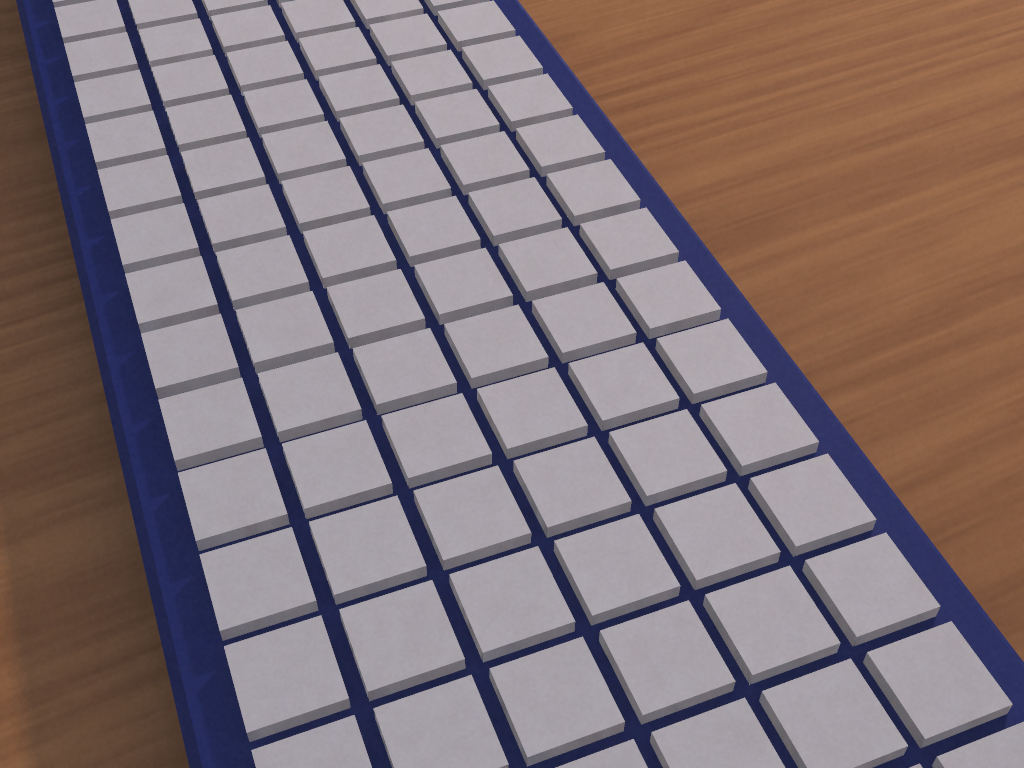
Input: Straight-line distance, point (x=990, y=296) to point (x=44, y=431)? Give it in meters. Digits only.
Output: 0.207
Input: What's the camera depth reading for point (x=102, y=21)? Give it in meters. Digits only.
Output: 0.324
Input: How much farther from the camera is point (x=839, y=275) than point (x=273, y=359)? Give it in meters. Digits only.
Output: 0.043
